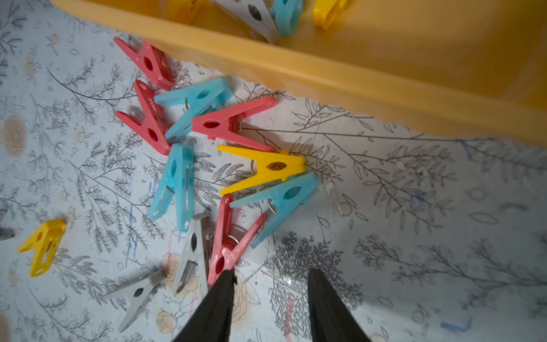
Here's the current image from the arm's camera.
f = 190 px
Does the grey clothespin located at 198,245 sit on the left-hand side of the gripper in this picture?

Yes.

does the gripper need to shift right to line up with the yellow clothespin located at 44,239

No.

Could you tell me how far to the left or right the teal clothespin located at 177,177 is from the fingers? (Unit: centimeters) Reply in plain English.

Relative to the jaws, the side-to-side position of the teal clothespin located at 177,177 is 6.4 cm to the left.

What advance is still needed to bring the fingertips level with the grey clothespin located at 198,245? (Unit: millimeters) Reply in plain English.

Looking down the gripper's axis, the fingertips are behind the grey clothespin located at 198,245 by 30 mm.

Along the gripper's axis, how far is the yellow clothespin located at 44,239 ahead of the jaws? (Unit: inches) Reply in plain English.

Ignoring sideways offset, the yellow clothespin located at 44,239 is ahead of the fingertips along the gripper's pointing direction by 2.4 in.

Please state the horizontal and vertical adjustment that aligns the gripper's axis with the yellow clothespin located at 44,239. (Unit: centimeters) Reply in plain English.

The sideways and vertical offset from the gripper's axis to the yellow clothespin located at 44,239 is 20.2 cm to the left and 3.8 cm down.

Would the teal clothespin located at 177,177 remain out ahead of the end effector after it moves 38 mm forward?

Yes.

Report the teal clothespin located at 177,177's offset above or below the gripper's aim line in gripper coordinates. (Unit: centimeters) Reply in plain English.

In the gripper's own frame, the vertical correction needed to align with the teal clothespin located at 177,177 is 2.6 cm up.

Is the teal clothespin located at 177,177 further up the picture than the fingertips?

Yes.

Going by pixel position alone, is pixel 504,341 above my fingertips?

No.

